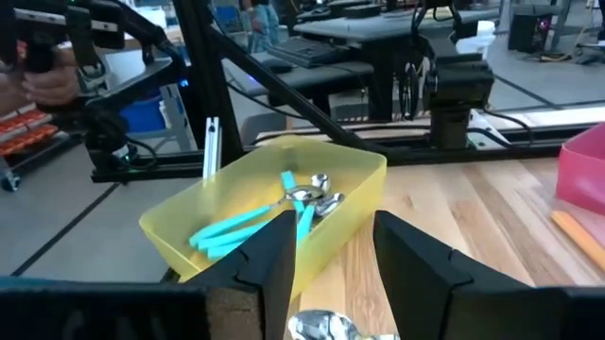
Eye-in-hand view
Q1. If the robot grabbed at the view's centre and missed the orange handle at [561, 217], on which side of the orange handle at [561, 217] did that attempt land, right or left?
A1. left

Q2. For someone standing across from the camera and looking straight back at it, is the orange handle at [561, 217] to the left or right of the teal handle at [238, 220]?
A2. left

